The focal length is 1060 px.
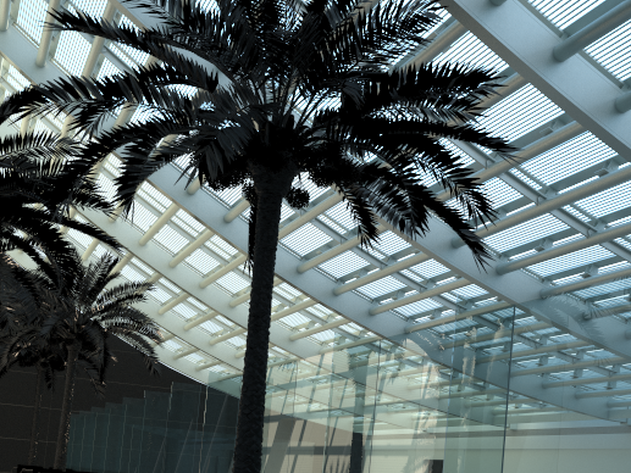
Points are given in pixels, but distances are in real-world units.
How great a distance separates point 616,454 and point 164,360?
3513cm

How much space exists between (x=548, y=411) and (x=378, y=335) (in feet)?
55.1

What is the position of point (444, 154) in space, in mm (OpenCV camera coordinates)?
(1426, -888, 11898)

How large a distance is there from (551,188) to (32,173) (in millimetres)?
7226

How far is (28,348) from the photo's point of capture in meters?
35.0

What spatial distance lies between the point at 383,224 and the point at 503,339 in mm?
9928

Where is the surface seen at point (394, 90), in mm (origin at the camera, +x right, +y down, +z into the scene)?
(793, -1410, 10825)

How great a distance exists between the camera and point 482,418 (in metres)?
8.12

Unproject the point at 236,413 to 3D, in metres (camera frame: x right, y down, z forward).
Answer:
(-1.22, 2.70, 16.17)

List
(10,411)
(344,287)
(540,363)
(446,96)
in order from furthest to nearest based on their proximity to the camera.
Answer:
1. (10,411)
2. (344,287)
3. (446,96)
4. (540,363)

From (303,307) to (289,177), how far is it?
14.8 metres

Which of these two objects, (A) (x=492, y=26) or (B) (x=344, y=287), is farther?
(B) (x=344, y=287)

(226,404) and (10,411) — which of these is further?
(10,411)

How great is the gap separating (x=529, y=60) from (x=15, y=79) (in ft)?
54.1

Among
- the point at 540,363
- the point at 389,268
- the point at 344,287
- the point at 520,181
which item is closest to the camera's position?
the point at 540,363

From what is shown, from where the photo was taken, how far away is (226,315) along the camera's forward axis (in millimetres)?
29368

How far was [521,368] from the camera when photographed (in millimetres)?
8095

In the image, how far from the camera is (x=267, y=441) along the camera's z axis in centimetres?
1334

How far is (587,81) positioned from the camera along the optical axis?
40.8 ft

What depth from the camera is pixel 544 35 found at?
12.3m

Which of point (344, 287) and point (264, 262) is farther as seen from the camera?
point (344, 287)

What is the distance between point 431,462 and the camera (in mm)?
9346

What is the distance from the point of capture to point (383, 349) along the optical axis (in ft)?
35.8
